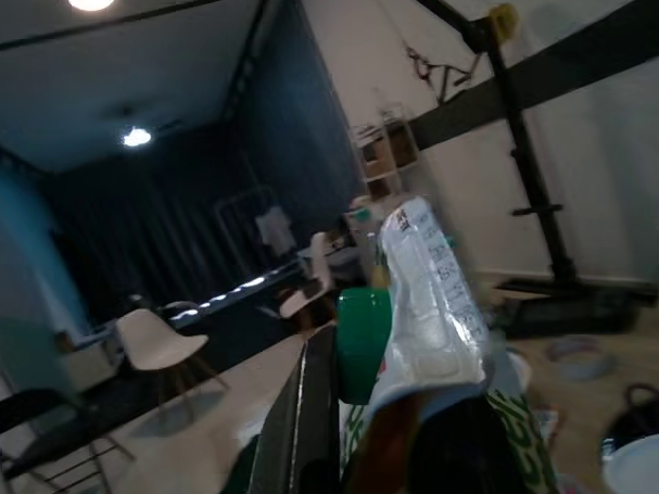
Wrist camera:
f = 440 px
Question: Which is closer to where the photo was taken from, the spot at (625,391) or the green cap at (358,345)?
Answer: the green cap at (358,345)

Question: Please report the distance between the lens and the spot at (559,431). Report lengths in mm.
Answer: roughly 522 mm

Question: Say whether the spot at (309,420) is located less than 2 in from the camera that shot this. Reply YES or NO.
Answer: NO

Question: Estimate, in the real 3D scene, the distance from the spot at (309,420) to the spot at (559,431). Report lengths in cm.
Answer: roughly 56 cm

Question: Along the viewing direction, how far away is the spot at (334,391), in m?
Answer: roughly 0.08 m

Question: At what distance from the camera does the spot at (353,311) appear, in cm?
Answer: roughly 10 cm

